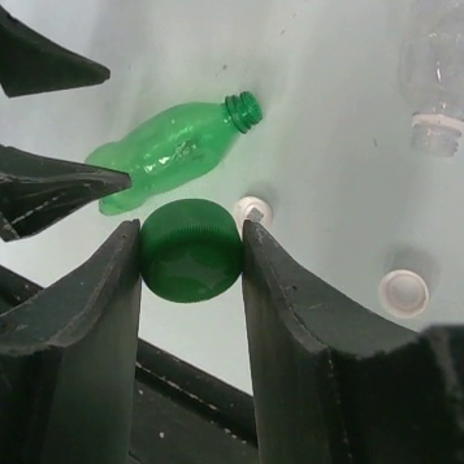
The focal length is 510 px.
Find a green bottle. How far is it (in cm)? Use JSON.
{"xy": [178, 146], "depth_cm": 39.3}
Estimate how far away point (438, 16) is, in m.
0.315
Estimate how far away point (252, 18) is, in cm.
43.0
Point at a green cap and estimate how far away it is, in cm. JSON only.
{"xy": [193, 247], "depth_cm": 13.0}
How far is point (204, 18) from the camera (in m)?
0.455
